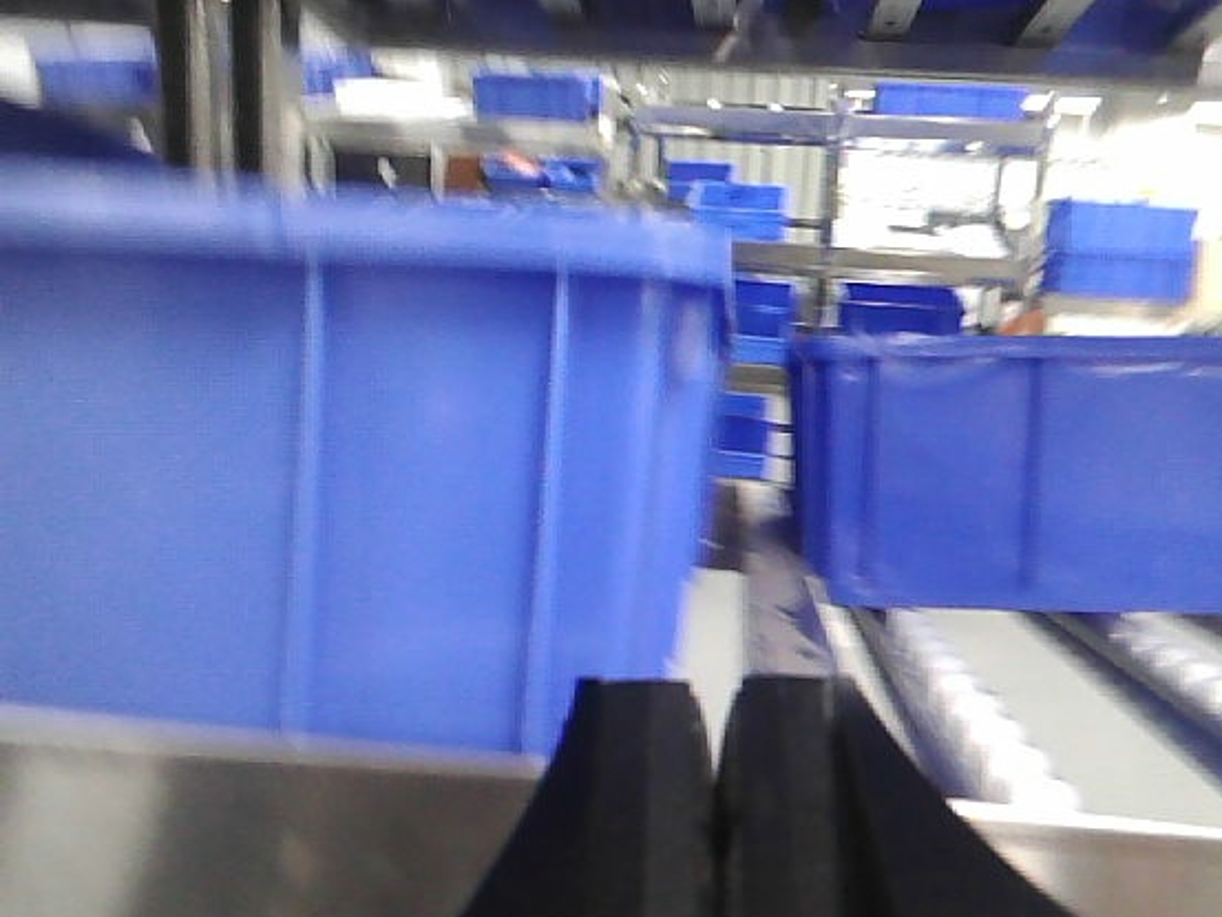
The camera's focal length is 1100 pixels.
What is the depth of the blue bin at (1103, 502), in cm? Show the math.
True size ~ 16.9 cm
Edge pixels: (1103, 611), (1104, 339)
Size in the image = sqrt((1104 - 1103)**2 + (611 - 339)**2) = 272 px
Depth = focal length * true size / size in the image = 1100 * 16.9 / 272 = 68.3 cm
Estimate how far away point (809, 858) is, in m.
0.086
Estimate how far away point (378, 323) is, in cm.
29.7
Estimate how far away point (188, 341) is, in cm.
30.1
